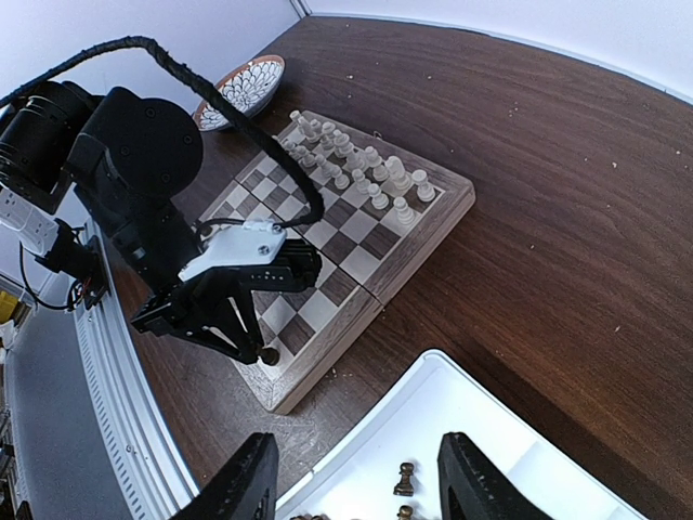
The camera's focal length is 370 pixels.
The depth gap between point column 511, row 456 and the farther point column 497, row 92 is 179 millimetres.
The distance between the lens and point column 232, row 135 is 602 millimetres.
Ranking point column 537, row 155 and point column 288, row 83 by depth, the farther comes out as point column 288, row 83.
